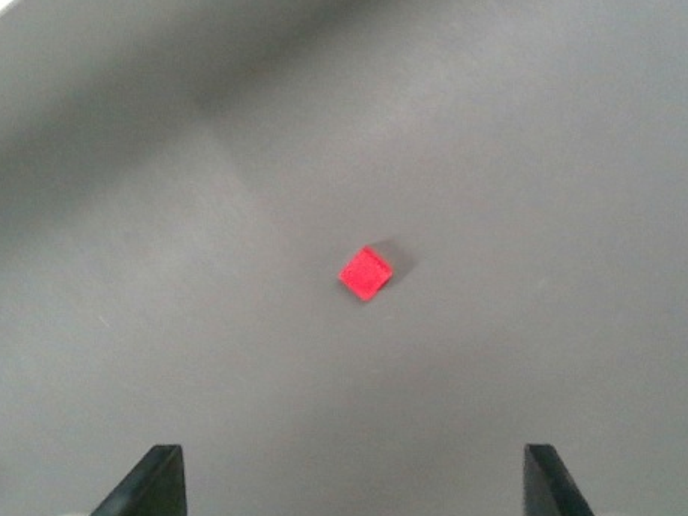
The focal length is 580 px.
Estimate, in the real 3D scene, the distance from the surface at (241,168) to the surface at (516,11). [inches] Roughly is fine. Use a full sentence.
Measured point to point, the surface at (241,168) and the surface at (516,11) are 12 in apart.
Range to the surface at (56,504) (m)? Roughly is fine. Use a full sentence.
The surface at (56,504) sits 0.66 m from the camera.
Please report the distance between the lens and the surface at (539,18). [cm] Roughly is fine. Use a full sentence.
Measured from the camera, the surface at (539,18) is 53 cm away.
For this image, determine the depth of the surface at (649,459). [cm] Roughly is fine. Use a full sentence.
From the viewpoint of this photo, the surface at (649,459) is 58 cm away.
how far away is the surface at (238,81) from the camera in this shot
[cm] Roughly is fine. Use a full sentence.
The surface at (238,81) sits 57 cm from the camera.
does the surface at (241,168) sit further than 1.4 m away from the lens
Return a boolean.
false
